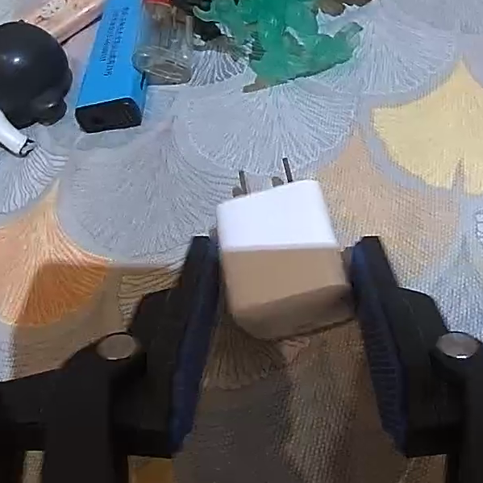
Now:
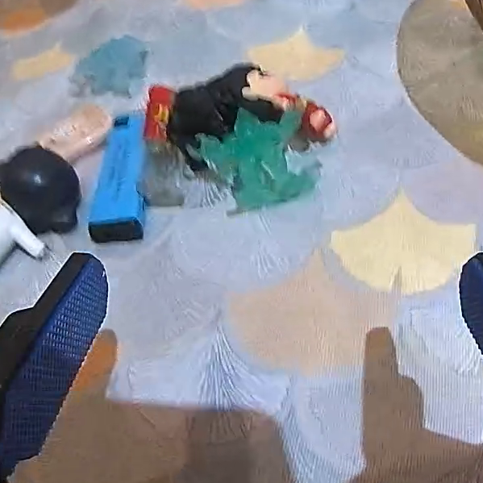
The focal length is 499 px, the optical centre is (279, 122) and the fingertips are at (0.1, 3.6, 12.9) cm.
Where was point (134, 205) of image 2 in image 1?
[130, 83]
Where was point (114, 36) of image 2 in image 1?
out of view
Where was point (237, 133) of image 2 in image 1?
out of view
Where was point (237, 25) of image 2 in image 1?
out of view
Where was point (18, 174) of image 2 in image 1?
out of view
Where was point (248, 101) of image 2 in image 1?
out of view
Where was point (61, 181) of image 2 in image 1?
[46, 60]
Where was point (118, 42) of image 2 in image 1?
out of view
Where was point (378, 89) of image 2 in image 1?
out of view
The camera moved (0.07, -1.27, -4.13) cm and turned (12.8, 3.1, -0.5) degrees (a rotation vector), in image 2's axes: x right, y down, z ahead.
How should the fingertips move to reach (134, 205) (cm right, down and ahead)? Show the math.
In image 1: (130, 83)
Lens distortion: small
With the camera's turn undone = (130, 83) rotated by (-12.8, -3.1, 0.5) degrees = (99, 194)
Disparity in x = 99 − 134 = -35 px
Pixels from centre = 99 − 279 = -180 px
Depth = (focal length × move right − pixels from centre × move ahead) / disparity = (499 × 0.07 − (-180) × (-4.13)) / (-35) = (34.93 − 743.4) / (-35) = -708.47 / (-35) = 20.2 cm
Right of the camera ≈ -6.1 cm
Down from the camera ≈ 3.5 cm
From the fingertips = (right, down, depth) − fingertips = (-6.1, 3.5, 20.2) − (0.1, 3.6, 12.9) = (-6.2, -0.1, 7.3) cm
Between the fingers? no
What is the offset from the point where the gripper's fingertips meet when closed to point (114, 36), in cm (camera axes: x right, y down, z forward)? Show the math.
In image 1: out of view, so can't triangulate
Depth by eye ≈ 33.0 cm
Right of the camera ≈ -11.5 cm
Down from the camera ≈ -6.0 cm
From the fingertips = (right, down, depth) − fingertips = (-11.5, -6.0, 33.0) − (0.1, 3.6, 12.9) = (-11.6, -9.6, 20.1) cm
Between the fingers? no
